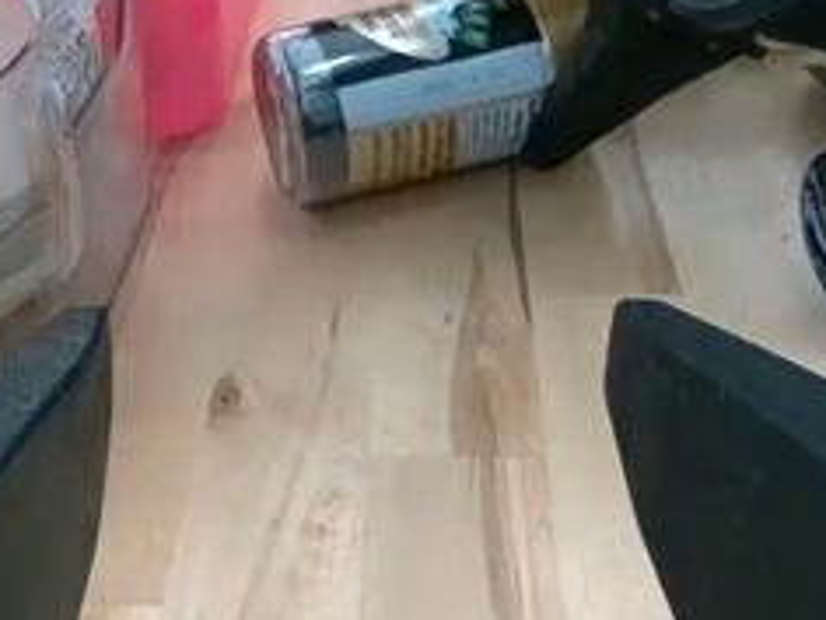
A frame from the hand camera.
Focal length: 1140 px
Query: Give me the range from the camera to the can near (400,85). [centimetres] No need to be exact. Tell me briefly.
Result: The range from the camera to the can near (400,85) is 37 centimetres.
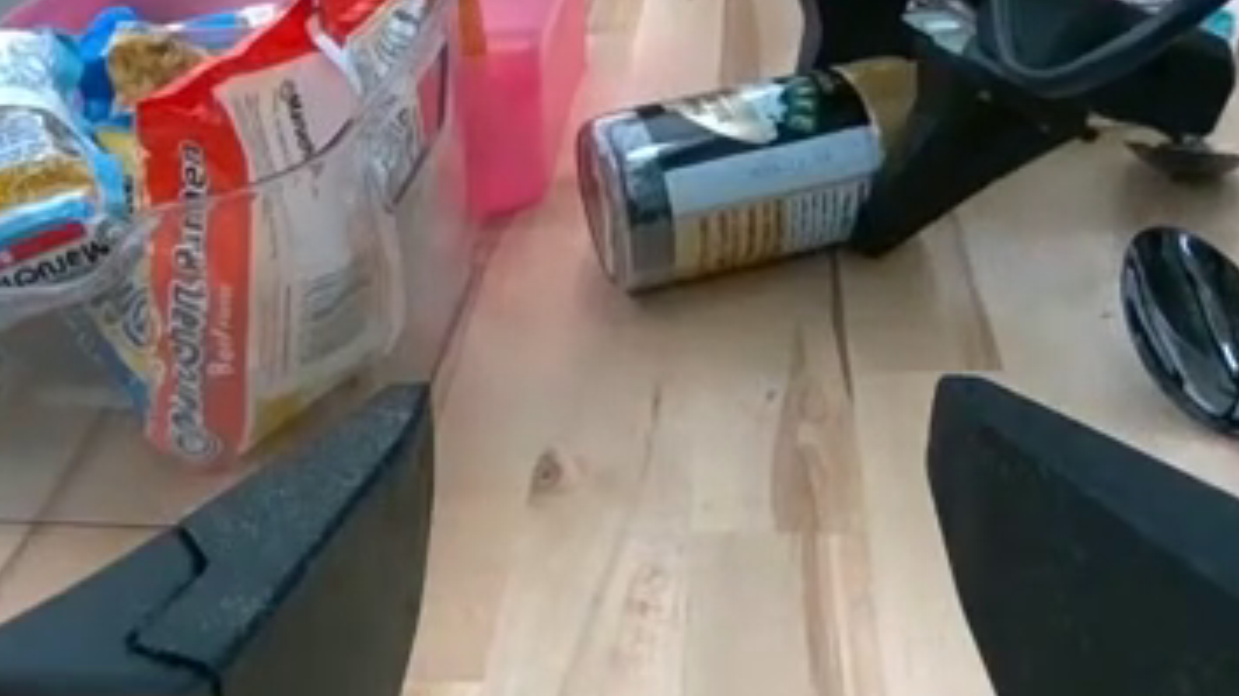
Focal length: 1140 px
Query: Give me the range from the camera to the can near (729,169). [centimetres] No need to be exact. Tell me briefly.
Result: The range from the camera to the can near (729,169) is 37 centimetres.
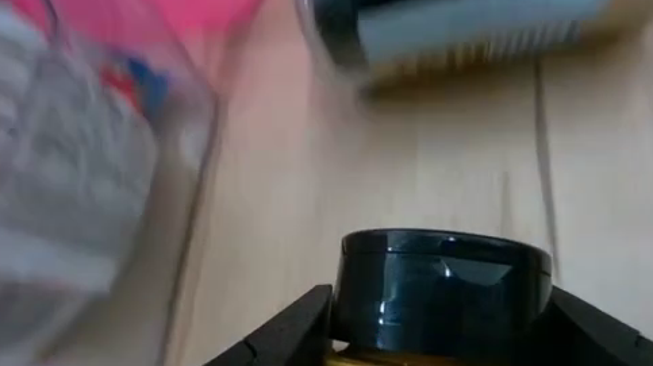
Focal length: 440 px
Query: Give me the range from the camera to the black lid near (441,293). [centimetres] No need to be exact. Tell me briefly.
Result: The range from the camera to the black lid near (441,293) is 8 centimetres.
